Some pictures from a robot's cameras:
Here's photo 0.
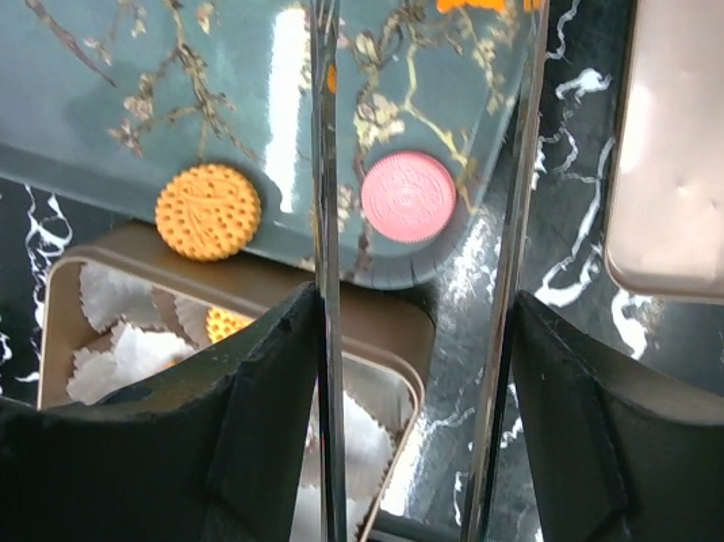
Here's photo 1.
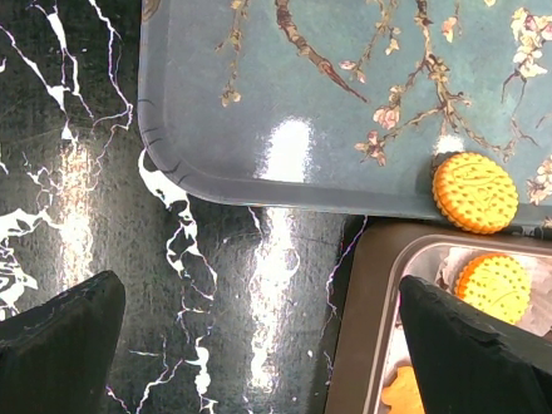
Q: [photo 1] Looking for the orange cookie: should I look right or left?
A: right
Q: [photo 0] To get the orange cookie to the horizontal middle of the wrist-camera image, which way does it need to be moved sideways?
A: right
